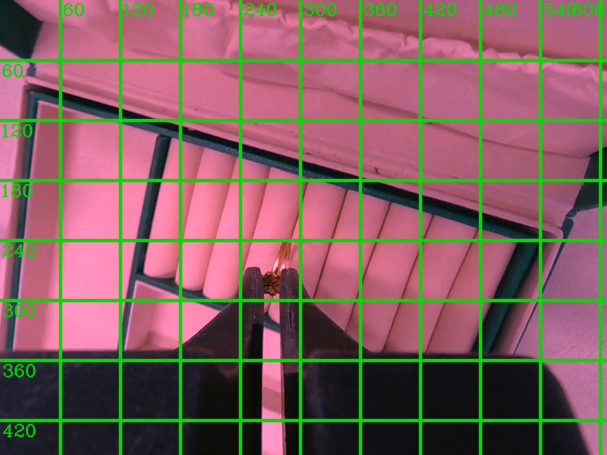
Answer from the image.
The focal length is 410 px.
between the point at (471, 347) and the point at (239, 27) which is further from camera The point at (471, 347)
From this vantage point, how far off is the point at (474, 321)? Approximately 0.157m
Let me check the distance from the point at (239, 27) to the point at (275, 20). Approximately 0.012m
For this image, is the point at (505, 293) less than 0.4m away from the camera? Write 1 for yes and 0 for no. 1
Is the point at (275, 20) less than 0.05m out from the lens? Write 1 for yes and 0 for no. 0
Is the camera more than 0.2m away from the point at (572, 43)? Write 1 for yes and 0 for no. 0
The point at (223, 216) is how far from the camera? Approximately 0.172m
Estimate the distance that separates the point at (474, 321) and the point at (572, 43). Approximately 0.102m
